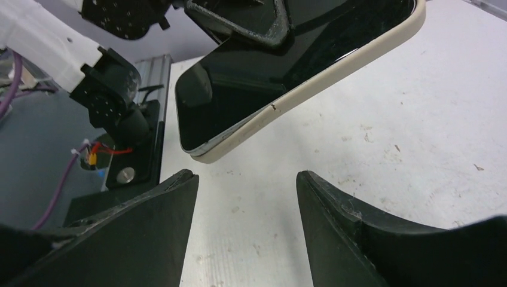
the phone seen at (247, 83) offset from the fingertips along pointing direction (inches): 1.7
